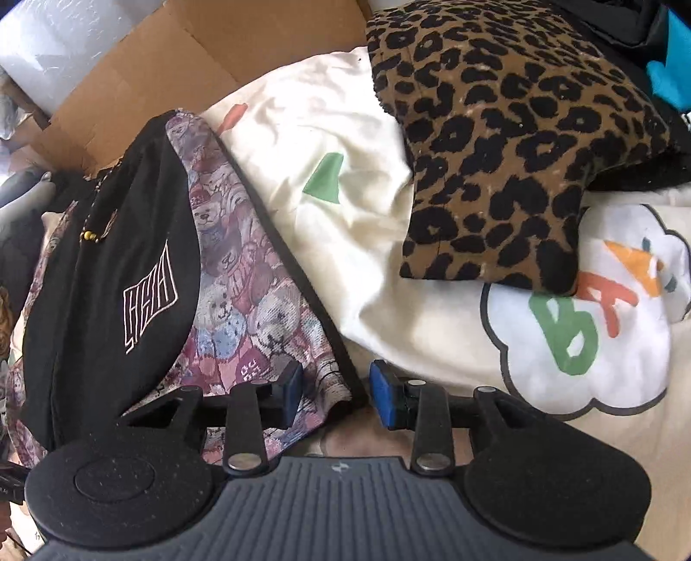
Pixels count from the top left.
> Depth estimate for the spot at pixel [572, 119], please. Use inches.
4.7 inches
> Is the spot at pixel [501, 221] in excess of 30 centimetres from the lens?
no
